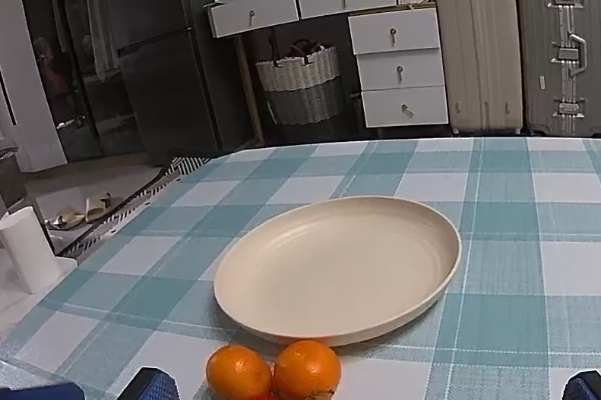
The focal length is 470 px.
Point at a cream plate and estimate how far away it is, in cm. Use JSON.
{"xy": [340, 272], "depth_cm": 39.2}
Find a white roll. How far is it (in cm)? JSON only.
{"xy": [24, 253], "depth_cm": 60.6}
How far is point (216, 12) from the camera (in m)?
1.811
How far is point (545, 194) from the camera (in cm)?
46.7
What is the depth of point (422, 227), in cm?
41.5
